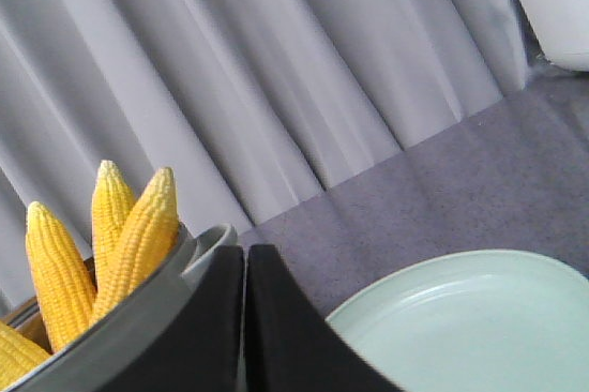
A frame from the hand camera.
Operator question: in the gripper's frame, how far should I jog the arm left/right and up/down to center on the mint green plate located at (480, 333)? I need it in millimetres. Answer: Shift 144 mm right and 150 mm down.
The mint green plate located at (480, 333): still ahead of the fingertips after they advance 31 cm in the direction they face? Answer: No
